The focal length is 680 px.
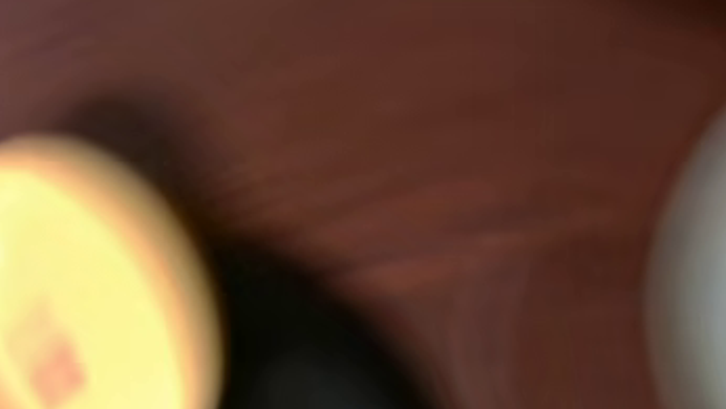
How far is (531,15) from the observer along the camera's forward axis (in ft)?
0.85

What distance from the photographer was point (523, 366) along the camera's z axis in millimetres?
256

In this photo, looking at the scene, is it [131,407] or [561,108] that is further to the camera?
[131,407]

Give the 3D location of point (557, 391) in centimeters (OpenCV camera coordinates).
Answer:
(7.4, 7.1, 24.9)

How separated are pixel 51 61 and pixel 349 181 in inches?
8.02

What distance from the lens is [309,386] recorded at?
303 millimetres

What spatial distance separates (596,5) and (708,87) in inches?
1.97

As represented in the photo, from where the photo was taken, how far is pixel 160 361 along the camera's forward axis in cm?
32.8

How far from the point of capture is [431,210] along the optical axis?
0.28m

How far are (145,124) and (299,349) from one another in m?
0.14

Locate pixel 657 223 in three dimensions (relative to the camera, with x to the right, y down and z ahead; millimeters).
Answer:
(104, 6, 232)

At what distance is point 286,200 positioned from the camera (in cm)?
31.5

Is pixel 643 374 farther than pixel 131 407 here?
No

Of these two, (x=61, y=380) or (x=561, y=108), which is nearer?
(x=561, y=108)

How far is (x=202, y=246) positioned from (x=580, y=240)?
0.18 metres

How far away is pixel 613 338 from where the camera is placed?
23.9cm

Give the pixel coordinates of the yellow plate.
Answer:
(55, 321)

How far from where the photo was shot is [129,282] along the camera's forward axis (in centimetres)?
32.7
